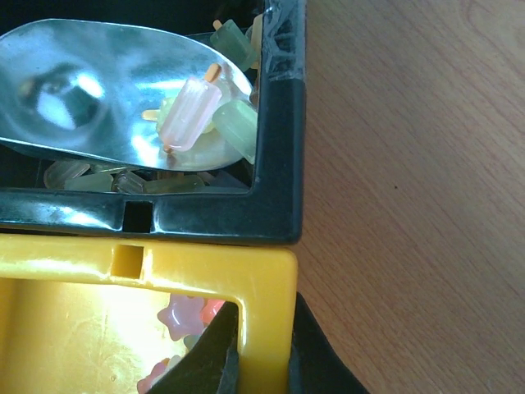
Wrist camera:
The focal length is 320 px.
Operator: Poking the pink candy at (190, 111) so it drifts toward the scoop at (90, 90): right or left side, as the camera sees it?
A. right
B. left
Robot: A
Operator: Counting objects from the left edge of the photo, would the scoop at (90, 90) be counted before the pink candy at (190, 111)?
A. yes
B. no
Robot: A
